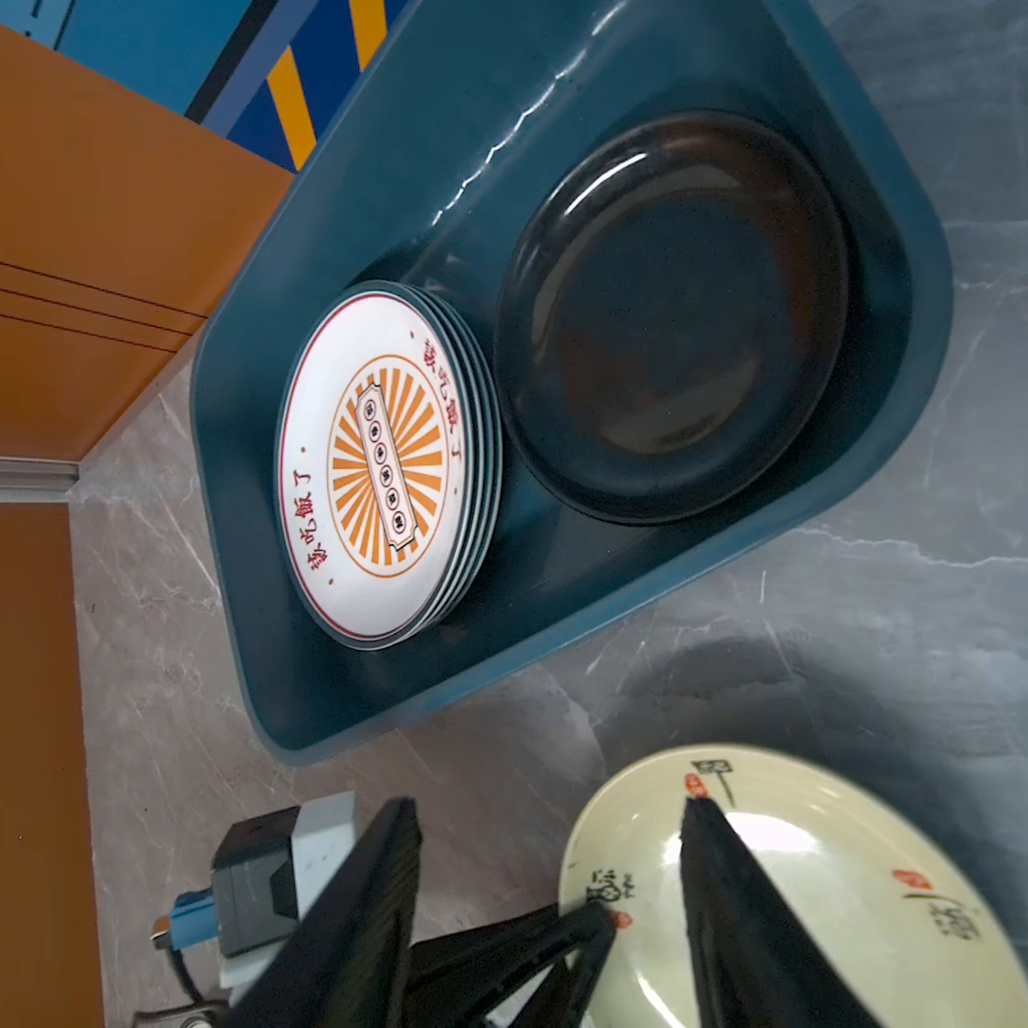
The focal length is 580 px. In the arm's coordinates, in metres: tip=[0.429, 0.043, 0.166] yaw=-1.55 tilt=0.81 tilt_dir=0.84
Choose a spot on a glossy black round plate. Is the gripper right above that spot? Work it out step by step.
Glossy black round plate: at (670, 319)
Going straight down, the gripper lands at: (788, 659)
Error right in the image: about -0.036 m
Error up in the image: about 0.123 m
Image right, in the arm's axes = (cos(yaw), sin(yaw)) = (cos(-1.55), sin(-1.55)) = (0.021, -1.000)
Image up, in the arm's axes = (-sin(yaw), cos(yaw)) = (1.000, 0.021)
Move = error right * image right + error up * image up = -0.036 * (0.021, -1.000) + 0.123 * (1.000, 0.021) = (0.122, 0.039) m
Goal = tip + move = (0.429, 0.043) + (0.122, 0.039) = (0.551, 0.082) m
Distance to move = sqrt(0.122^2 + 0.039^2) = 0.128 m
Lined up (within 0.02 m)? 0.128 >= 0.02, so no
